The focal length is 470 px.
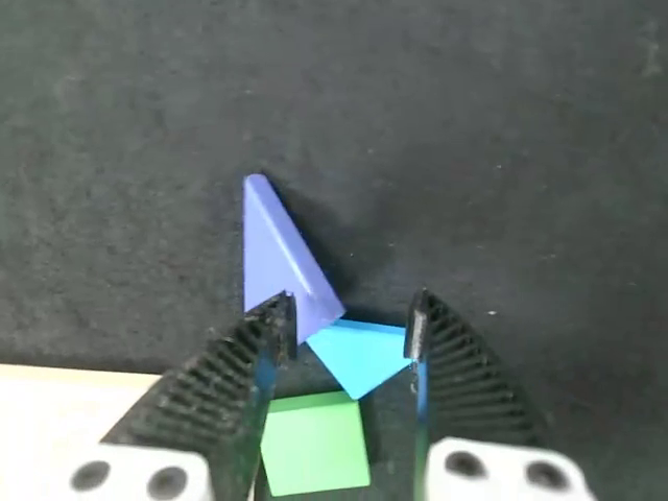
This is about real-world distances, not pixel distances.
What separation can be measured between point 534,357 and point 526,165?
0.214 feet

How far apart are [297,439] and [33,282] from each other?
10.4 centimetres

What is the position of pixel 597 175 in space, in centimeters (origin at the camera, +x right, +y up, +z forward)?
(7.9, 2.0, 14.0)

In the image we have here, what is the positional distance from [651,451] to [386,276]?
0.389ft

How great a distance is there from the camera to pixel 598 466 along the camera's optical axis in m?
0.173

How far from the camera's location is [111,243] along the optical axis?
0.502 feet

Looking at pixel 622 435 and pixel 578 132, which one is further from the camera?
pixel 622 435

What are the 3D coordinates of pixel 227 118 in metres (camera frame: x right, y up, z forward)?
(-0.030, 0.037, 0.139)

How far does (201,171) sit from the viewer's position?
14.4 centimetres

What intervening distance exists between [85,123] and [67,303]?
0.199 ft

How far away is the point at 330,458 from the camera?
170 millimetres

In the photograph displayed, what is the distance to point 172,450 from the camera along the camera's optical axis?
0.260ft

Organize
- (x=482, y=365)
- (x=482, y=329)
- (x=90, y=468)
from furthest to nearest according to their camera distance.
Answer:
(x=482, y=329) → (x=482, y=365) → (x=90, y=468)

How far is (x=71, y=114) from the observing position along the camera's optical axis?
14.1cm

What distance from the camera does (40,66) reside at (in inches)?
5.40

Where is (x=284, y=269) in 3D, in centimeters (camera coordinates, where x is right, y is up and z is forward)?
(-1.3, -0.8, 14.5)

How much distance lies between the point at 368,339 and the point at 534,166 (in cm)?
7.3

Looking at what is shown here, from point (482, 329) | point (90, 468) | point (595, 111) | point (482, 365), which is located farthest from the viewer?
point (482, 329)

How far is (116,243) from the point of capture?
153mm

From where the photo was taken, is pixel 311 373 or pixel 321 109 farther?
pixel 311 373

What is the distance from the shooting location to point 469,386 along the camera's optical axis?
94mm

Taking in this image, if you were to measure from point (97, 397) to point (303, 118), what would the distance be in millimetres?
118

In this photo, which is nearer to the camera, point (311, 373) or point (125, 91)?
point (125, 91)
